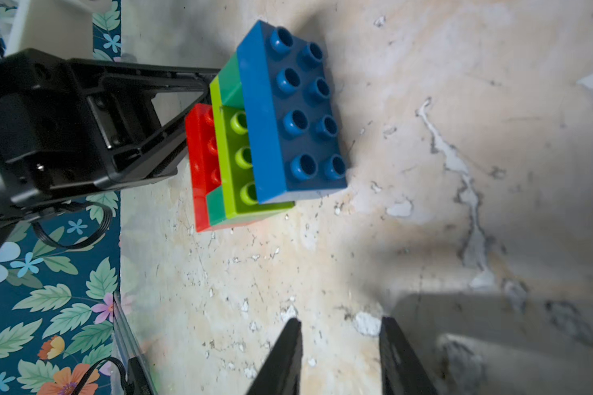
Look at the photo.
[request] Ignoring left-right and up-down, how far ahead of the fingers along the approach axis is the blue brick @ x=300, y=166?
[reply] approximately 2.4 cm
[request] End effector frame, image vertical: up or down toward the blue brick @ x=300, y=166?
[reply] up
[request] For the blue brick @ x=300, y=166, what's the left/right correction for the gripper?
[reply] 1.2 cm left
